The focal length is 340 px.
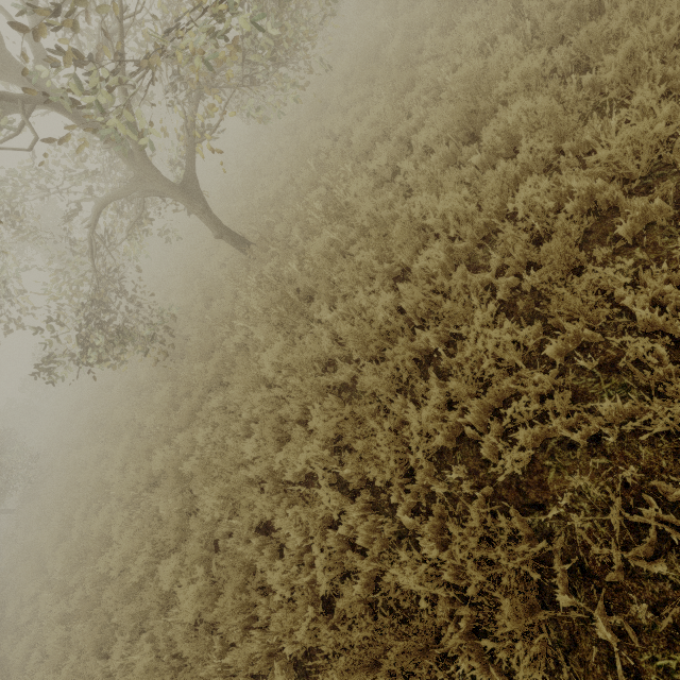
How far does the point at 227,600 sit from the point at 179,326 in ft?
30.2

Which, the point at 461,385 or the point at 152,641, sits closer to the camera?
the point at 461,385

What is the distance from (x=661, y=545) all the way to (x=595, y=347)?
1.60 m

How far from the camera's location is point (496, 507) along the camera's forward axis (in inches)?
125

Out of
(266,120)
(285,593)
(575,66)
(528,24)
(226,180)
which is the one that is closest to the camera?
(285,593)

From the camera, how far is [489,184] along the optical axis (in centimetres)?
422

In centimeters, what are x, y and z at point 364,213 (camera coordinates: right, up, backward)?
(44, 222, -593)

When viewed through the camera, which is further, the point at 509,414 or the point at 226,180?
the point at 226,180

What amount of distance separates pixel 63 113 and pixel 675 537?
9398 mm

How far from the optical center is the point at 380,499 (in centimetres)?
412

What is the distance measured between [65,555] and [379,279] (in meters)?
12.1

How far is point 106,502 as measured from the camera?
9.99 meters

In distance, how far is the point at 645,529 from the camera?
99.1 inches

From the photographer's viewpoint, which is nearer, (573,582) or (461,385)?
(573,582)

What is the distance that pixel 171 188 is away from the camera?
308 inches

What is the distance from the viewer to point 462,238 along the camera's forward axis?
4727mm

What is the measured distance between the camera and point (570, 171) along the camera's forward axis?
3992 millimetres

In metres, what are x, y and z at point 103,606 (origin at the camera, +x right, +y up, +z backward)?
(-4.72, -5.31, -6.78)

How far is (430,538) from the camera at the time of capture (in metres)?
3.23

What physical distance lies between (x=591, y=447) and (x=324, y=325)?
169 inches

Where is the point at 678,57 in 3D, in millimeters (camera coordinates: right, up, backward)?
(3620, 3017, -3637)

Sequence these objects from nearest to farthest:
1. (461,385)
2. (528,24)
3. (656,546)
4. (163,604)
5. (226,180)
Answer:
(656,546) < (461,385) < (528,24) < (163,604) < (226,180)
